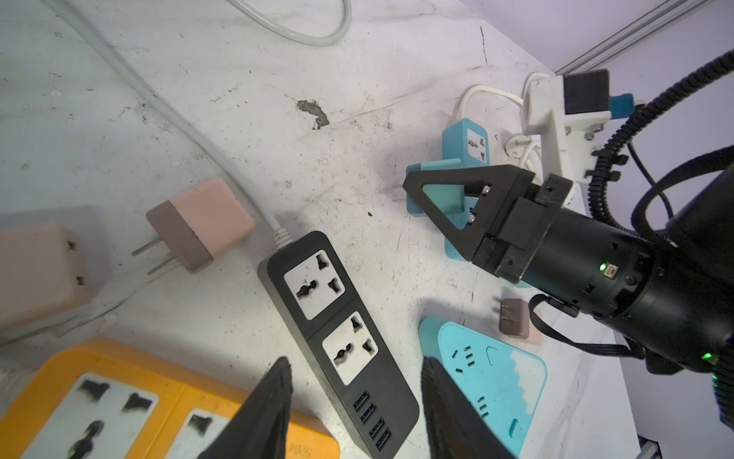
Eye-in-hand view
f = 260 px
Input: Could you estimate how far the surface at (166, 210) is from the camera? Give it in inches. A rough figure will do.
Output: 6 in
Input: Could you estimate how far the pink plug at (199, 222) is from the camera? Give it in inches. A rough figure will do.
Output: 6 in
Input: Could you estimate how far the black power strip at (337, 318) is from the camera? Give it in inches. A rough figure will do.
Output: 7 in
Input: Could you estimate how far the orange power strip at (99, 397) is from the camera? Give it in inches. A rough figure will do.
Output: 5 in
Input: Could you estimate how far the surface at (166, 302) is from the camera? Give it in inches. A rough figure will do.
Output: 6 in
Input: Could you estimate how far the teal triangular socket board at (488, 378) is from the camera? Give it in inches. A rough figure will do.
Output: 9 in
